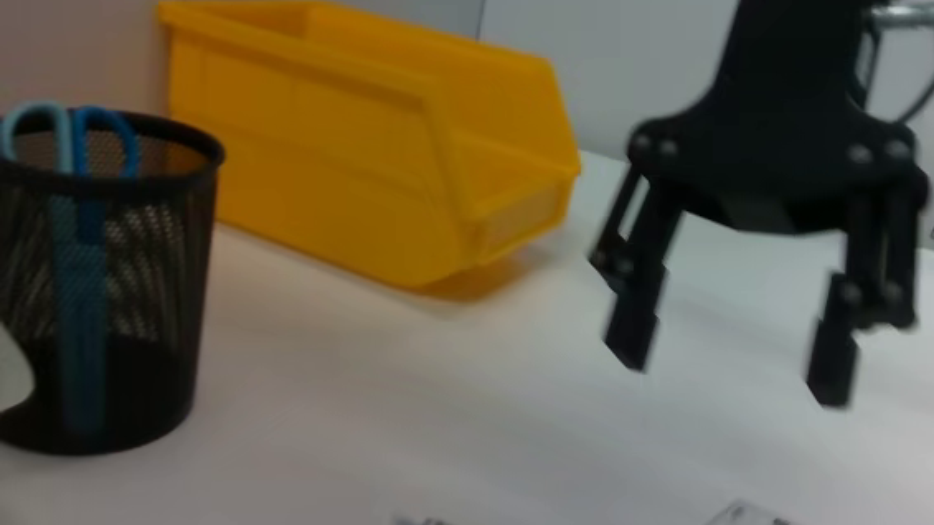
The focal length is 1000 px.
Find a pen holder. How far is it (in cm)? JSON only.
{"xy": [99, 302], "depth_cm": 34.1}
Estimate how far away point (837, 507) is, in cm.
41.2
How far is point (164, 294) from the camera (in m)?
0.36
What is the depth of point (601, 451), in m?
0.42
